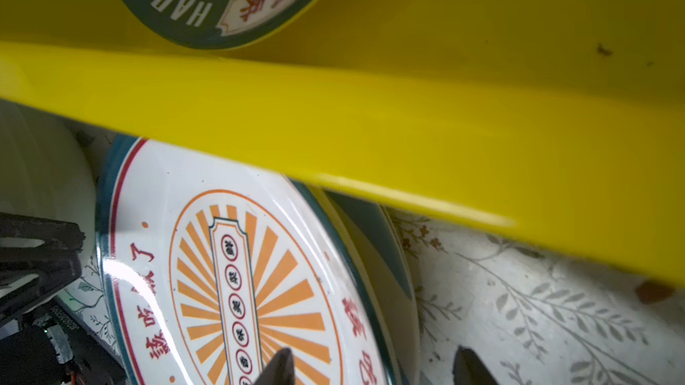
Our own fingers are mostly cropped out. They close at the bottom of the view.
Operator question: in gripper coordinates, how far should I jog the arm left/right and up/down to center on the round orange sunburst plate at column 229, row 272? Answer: Shift 2.8 in left and 1.1 in down.
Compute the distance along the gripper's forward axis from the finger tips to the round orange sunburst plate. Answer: 2.7 in along the approach axis.
